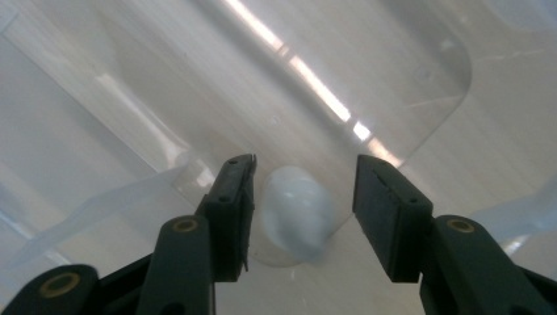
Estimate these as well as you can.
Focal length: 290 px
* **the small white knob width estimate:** 4.8 centimeters
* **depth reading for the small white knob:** 17.0 centimeters
